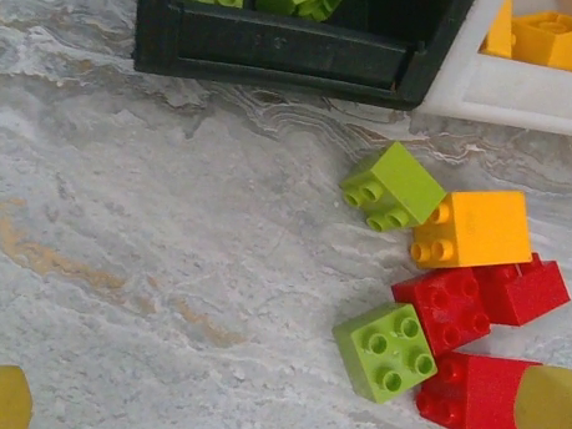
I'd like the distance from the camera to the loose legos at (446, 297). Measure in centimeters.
approximately 21.4 centimeters
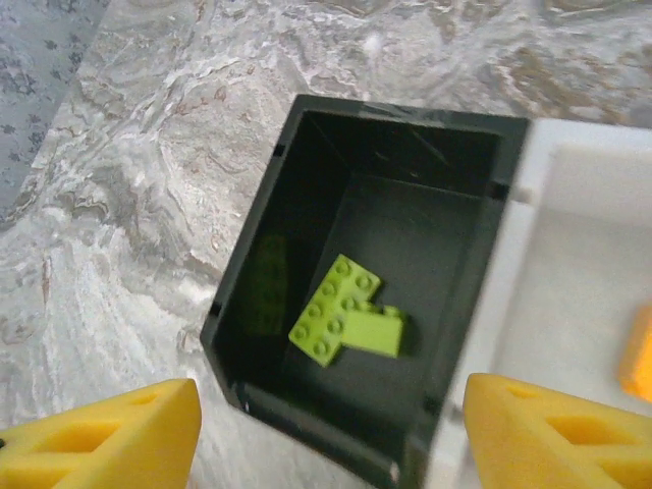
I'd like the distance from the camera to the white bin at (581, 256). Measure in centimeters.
approximately 21.1 centimeters
